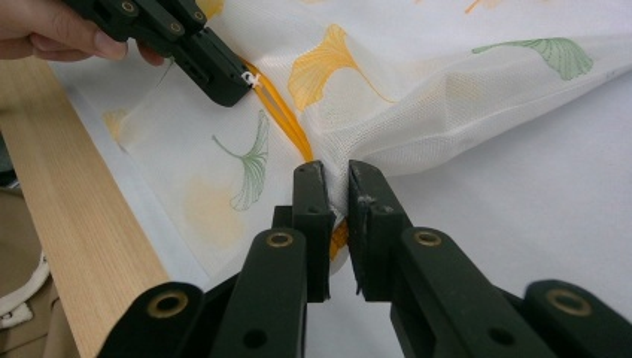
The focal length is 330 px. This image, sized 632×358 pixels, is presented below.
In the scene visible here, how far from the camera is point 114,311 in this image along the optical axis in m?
0.197

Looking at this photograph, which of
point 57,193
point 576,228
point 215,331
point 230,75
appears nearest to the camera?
point 215,331

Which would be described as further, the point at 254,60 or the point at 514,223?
the point at 254,60

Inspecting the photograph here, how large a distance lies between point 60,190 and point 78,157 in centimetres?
2.8

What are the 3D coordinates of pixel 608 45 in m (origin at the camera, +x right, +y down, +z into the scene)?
(0.156, -0.071, 0.172)

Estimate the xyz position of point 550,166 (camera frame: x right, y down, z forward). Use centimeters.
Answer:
(11.8, -0.6, 16.1)

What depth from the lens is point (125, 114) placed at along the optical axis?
24.7cm

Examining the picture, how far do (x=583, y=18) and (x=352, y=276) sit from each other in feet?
0.673

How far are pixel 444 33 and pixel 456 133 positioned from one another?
0.105 metres

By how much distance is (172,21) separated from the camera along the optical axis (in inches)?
6.46

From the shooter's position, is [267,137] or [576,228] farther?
[267,137]

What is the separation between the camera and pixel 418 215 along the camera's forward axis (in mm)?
165

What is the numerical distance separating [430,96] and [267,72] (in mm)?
92

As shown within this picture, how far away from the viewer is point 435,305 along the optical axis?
55mm

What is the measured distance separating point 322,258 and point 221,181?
0.433 feet

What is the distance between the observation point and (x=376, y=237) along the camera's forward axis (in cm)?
7.8

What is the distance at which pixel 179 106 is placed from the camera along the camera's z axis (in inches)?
9.08

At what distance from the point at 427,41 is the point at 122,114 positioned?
0.748 ft

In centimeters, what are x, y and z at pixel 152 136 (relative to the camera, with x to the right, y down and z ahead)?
(-11.5, -3.0, 22.8)

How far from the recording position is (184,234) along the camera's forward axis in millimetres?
190

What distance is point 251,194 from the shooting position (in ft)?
0.612

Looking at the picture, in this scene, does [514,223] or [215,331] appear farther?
[514,223]

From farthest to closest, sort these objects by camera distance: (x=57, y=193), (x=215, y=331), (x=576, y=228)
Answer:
(x=57, y=193), (x=576, y=228), (x=215, y=331)
